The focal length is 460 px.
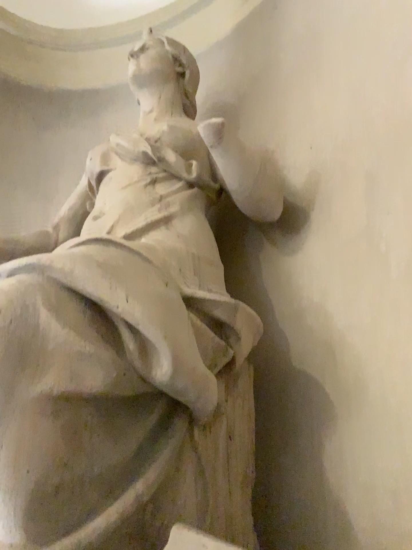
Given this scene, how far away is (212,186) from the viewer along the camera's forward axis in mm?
2146

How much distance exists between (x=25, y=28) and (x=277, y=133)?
2.71m

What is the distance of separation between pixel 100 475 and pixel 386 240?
120 cm

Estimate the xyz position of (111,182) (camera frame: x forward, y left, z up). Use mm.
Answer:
(1979, 411, 392)

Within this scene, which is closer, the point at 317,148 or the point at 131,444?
the point at 131,444

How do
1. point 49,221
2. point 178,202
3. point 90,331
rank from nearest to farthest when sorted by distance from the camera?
point 90,331 < point 178,202 < point 49,221

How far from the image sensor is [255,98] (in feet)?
8.91

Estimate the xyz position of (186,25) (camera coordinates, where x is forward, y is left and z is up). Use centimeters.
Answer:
(352, 15, 190)

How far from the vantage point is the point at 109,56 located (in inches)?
148

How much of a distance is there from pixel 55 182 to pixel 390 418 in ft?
8.88

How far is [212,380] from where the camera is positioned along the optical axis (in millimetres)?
1291

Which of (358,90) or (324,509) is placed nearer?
(324,509)

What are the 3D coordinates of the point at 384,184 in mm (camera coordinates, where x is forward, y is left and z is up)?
(1692, -654, 327)

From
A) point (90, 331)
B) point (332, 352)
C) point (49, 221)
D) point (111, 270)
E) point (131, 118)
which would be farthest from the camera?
point (131, 118)

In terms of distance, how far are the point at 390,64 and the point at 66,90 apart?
2.73 m

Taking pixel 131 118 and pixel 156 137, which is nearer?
pixel 156 137

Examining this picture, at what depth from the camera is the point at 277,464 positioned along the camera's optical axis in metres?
1.78

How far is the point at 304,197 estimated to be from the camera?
2.13 metres

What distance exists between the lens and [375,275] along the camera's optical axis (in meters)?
1.64

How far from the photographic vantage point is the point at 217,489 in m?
1.40

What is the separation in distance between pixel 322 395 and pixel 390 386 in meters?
0.31

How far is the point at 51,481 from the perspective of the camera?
996mm

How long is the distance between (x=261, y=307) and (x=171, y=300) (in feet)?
2.86
